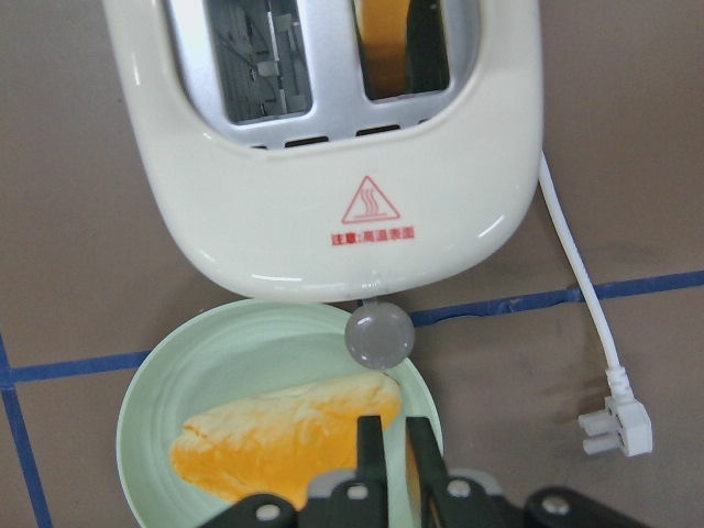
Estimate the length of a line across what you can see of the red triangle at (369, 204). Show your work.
True size ≈ 1.4 cm
Edges: (366, 176), (371, 221)
Size in pixels = √((371 - 366)² + (221 - 176)²) = 45 px
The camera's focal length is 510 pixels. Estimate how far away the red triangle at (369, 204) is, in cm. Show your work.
Distance = focal length · true size / size in pixels = 510 · 1.4 / 45 = 15.9 cm
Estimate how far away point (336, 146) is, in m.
0.153
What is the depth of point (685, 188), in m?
0.313
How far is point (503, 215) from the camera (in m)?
0.159
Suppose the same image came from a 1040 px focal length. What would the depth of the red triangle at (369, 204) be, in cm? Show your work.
Distance = focal length · true size / size in pixels = 1040 · 1.4 / 45 = 32.4 cm
